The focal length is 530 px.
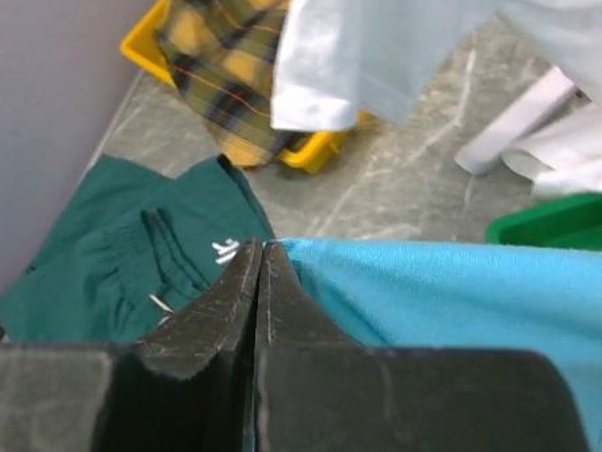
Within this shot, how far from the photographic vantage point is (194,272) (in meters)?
0.593

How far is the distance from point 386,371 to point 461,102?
0.588 meters

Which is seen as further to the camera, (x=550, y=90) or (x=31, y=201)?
(x=31, y=201)

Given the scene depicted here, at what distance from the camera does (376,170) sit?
0.584 meters

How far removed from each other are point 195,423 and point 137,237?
59.2 cm

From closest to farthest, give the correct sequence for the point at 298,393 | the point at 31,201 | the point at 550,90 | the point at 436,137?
1. the point at 298,393
2. the point at 550,90
3. the point at 436,137
4. the point at 31,201

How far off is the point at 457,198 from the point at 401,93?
6.91 inches

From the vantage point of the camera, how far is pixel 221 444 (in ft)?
0.201

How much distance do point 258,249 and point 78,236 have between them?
24.20 inches

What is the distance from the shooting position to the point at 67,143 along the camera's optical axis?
755 millimetres

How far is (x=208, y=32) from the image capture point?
2.224 ft

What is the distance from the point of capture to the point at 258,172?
2.091ft

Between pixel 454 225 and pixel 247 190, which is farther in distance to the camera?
pixel 247 190

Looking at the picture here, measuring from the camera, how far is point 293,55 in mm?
327

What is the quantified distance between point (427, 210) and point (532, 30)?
20.6cm

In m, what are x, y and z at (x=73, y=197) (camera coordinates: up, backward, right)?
(0.040, -0.719, -0.316)

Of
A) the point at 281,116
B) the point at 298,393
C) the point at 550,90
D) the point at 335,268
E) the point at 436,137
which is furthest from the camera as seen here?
the point at 436,137

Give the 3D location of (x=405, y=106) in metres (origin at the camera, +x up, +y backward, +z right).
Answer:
(0.094, -0.414, 0.082)

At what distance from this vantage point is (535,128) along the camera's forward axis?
0.530 m

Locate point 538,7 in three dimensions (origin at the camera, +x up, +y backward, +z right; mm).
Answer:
(156, -370, 169)

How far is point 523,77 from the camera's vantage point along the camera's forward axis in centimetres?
56.3

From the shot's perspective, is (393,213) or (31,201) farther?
(31,201)

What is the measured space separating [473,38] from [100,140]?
55.6cm
